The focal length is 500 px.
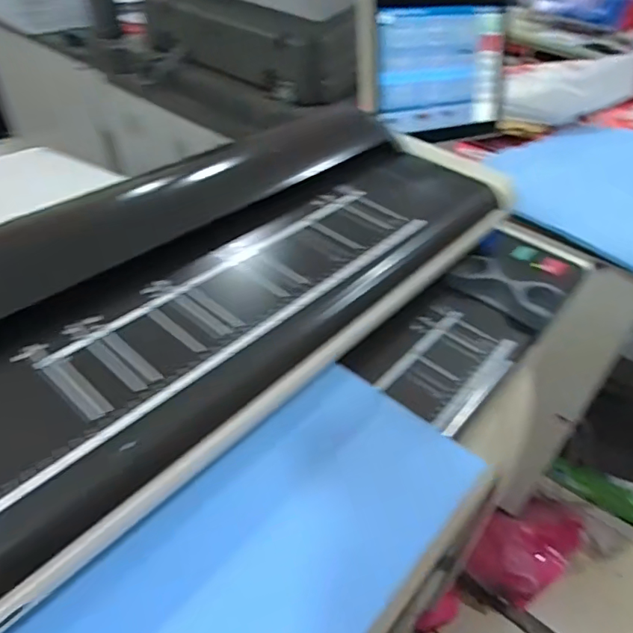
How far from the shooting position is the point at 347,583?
0.40 m

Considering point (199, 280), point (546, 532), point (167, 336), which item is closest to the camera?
point (167, 336)

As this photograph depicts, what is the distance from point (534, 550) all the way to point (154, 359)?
1.41 metres

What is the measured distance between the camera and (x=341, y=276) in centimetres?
46.1

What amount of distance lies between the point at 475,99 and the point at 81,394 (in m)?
0.83

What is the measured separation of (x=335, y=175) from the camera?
637 mm

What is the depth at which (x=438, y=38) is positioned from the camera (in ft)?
2.70

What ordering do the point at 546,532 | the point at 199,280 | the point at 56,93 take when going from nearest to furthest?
the point at 199,280, the point at 546,532, the point at 56,93

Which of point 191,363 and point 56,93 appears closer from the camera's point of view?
point 191,363

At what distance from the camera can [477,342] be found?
1.726 feet

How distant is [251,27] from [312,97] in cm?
24.2

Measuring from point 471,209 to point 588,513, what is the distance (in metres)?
1.21

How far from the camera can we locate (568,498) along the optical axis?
1390mm

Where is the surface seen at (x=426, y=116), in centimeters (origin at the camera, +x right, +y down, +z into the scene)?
(19.2, -35.0, 86.1)

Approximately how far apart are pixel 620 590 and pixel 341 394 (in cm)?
134.1

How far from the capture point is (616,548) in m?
1.36

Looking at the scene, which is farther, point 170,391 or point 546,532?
point 546,532

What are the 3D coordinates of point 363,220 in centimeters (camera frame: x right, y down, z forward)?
(5.1, -10.2, 53.2)

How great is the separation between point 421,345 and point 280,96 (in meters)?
1.02

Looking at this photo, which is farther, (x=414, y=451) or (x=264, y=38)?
(x=264, y=38)

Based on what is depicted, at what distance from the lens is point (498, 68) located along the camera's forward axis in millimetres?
888

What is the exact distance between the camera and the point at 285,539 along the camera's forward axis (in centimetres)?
41.1

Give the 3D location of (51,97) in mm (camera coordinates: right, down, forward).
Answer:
(-925, -767, 1797)
